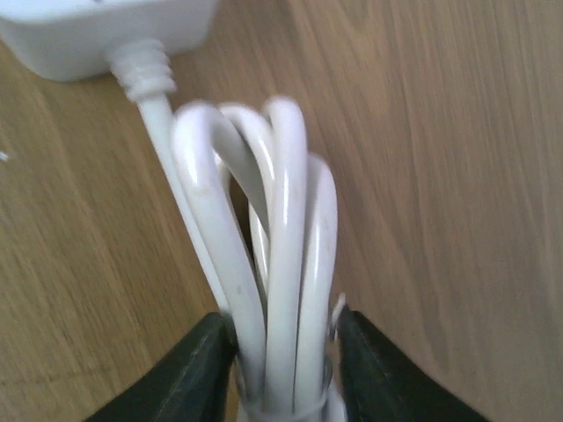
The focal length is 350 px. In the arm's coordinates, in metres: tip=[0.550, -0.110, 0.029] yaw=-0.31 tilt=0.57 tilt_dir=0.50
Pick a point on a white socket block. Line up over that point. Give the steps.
White socket block: at (62, 39)
Going straight down, the gripper lands at: (284, 330)
Error right in the image ≈ -0.049 m
Error up in the image ≈ 0.068 m
Image right, in the arm's axes = (cos(yaw), sin(yaw)) = (cos(-0.31), sin(-0.31)) = (0.952, -0.305)
Image up, in the arm's axes = (-sin(yaw), cos(yaw)) = (0.305, 0.952)
Move = error right × image right + error up × image up = -0.049 × (0.952, -0.305) + 0.068 × (0.305, 0.952) = (-0.026, 0.080) m
Goal = tip + move = (0.550, -0.110) + (-0.026, 0.080) = (0.524, -0.030) m
Distance to move = √((-0.026)² + 0.080²) = 0.084 m
Lined up already (within 0.02 m)? 0.084 ≥ 0.02, so no
